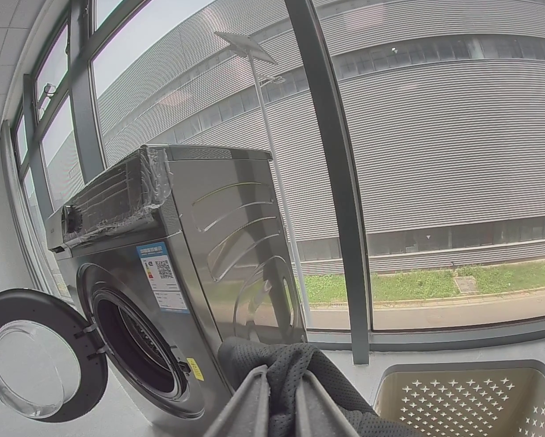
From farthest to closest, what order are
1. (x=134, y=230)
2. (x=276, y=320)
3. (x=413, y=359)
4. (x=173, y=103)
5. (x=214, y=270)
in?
(x=173, y=103) > (x=413, y=359) > (x=276, y=320) > (x=214, y=270) > (x=134, y=230)

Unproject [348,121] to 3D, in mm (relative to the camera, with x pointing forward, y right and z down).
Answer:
(729, 251, -330)

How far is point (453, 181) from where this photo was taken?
2.100 feet

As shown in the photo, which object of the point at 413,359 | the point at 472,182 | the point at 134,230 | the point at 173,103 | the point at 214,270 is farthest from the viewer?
the point at 173,103

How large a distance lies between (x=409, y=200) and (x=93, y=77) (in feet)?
6.853

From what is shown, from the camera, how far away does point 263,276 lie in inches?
19.51

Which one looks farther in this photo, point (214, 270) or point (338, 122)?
point (338, 122)

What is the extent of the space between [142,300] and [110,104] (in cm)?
152.7

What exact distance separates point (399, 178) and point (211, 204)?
0.638 meters

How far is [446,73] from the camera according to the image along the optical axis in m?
0.555

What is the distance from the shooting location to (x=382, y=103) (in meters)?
0.666

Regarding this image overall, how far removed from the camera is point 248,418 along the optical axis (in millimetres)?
53

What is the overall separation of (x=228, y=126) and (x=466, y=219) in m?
0.966

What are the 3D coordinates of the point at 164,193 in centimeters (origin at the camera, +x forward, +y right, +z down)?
(28.8, -14.2, -3.5)

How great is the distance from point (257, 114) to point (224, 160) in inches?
20.75

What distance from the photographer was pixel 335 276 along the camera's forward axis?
0.884 metres

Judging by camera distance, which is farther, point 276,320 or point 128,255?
point 276,320

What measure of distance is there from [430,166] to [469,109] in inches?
9.19

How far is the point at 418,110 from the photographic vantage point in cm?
62.6

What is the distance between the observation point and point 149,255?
303 millimetres

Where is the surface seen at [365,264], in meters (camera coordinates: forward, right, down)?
(0.764, 0.330, 0.156)

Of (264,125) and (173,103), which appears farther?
(173,103)

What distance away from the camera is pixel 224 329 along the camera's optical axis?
344 millimetres
